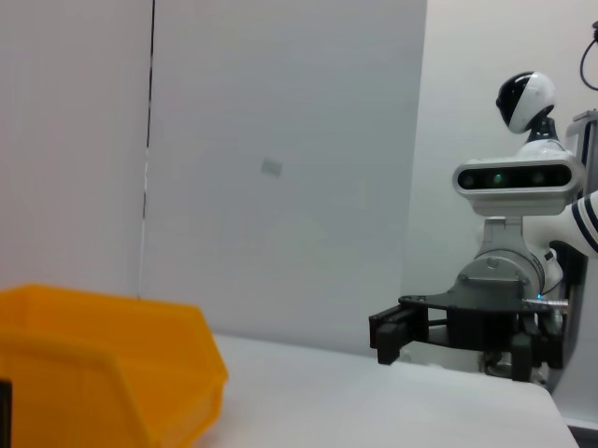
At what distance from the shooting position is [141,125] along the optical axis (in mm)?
884

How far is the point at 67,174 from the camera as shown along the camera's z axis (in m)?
0.710

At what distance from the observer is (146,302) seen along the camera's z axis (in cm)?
53.8

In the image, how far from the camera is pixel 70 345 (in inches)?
16.06

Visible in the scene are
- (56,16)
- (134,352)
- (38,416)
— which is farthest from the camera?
(56,16)

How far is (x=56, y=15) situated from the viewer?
0.677m

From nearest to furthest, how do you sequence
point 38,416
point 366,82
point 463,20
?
point 38,416 → point 366,82 → point 463,20

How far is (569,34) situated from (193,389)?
7.984ft

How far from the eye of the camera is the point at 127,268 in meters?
0.864

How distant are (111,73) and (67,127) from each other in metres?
0.132

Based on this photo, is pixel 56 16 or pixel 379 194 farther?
pixel 379 194

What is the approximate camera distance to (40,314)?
1.856 feet

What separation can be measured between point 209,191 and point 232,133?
0.317 feet

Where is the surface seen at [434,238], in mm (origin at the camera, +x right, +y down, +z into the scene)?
(655, 56, 2632)

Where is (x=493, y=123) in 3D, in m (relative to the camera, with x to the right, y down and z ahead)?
(0.885, -0.454, 2.527)

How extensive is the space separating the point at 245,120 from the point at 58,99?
10.71 inches

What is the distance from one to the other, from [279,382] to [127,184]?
372mm

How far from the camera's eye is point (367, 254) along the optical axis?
0.831 meters

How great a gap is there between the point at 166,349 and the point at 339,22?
53.6 cm

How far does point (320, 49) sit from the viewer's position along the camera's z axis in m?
0.833

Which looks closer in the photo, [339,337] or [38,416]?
[38,416]

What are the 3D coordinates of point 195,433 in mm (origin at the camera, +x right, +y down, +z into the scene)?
(-78, 168, 463)

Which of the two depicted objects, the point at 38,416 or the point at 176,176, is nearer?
the point at 38,416
